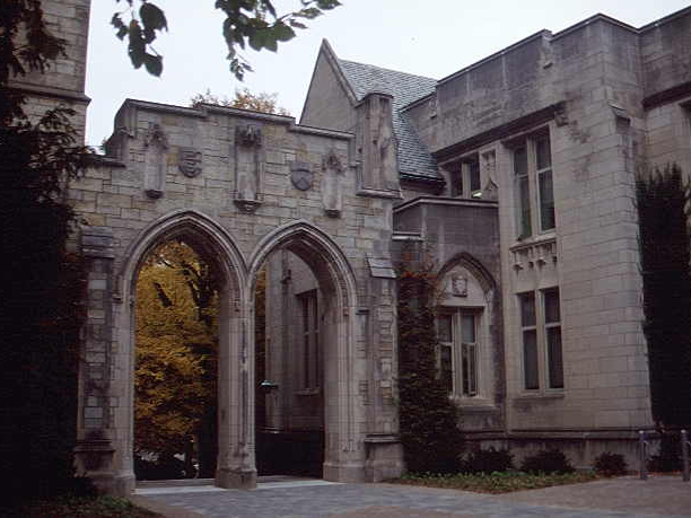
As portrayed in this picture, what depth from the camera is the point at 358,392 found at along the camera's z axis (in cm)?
1937

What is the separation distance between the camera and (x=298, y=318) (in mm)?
24006

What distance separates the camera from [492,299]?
21.2m

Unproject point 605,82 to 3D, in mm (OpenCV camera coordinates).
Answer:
(5518, -3735, 19027)

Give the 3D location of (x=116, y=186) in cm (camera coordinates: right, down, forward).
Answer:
(-450, -142, 1790)

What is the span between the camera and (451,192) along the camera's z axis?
2367cm

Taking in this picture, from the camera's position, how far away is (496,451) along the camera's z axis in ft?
61.6

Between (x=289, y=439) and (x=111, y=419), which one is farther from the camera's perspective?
(x=289, y=439)

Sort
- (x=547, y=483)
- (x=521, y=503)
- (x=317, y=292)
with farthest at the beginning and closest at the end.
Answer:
(x=317, y=292) → (x=547, y=483) → (x=521, y=503)

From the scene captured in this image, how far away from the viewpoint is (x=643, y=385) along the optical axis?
17.9m

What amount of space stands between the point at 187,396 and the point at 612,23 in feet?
49.7

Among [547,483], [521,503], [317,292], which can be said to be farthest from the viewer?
[317,292]

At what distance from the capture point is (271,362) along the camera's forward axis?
82.2ft

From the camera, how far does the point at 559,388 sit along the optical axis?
1980 centimetres

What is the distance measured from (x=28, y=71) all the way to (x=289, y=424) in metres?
11.1

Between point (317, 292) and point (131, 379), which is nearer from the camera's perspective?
point (131, 379)

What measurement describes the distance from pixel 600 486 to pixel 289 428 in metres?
10.1

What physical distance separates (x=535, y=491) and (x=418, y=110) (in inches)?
502

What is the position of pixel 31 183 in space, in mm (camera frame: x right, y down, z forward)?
(-3817, -919, 11065)

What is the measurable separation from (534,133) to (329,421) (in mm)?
8088

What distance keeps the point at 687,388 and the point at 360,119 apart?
32.8 feet

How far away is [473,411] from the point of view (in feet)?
67.8

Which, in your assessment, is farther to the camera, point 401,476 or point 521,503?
point 401,476
